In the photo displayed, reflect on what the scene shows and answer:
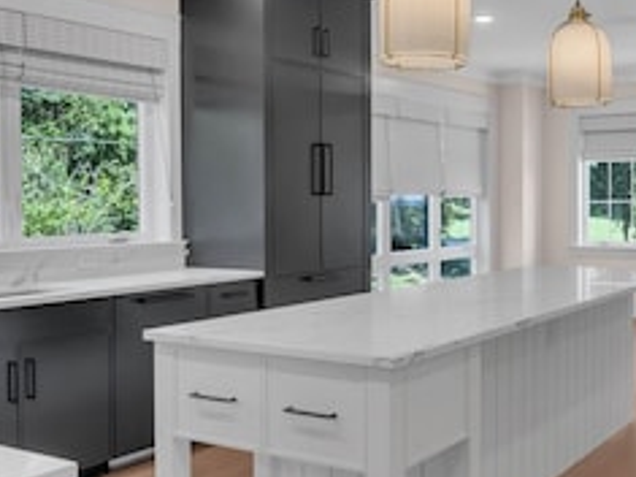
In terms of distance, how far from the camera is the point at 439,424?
245cm

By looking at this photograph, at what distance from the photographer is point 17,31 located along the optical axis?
444 cm

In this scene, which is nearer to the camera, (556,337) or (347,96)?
(556,337)

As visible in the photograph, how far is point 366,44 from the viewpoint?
18.3 feet

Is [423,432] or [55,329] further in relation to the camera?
[55,329]

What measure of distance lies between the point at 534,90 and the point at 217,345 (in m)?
7.22

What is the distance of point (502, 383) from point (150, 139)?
2.69 m

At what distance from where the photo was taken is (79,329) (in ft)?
13.3

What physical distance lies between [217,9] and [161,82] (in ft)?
1.70

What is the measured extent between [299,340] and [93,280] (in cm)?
236

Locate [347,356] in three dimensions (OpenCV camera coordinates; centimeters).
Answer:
(9, 30, 223)

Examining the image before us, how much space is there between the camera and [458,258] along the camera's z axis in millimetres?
8552

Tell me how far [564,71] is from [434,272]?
4552 mm

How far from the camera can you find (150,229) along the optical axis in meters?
5.11

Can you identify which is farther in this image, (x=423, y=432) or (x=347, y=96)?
(x=347, y=96)

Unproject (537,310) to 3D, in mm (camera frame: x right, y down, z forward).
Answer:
(771, 250, 2960)

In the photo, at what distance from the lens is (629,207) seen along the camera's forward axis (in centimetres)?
872

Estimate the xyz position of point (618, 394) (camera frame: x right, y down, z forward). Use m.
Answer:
(1.60, 0.83, 4.44)

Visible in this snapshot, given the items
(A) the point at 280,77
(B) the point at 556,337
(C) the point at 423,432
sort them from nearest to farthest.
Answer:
1. (C) the point at 423,432
2. (B) the point at 556,337
3. (A) the point at 280,77

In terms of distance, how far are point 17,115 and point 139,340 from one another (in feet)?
4.16

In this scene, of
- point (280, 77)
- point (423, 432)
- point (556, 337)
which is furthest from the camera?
point (280, 77)

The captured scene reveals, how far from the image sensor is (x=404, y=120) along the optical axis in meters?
7.60

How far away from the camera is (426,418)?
238 centimetres
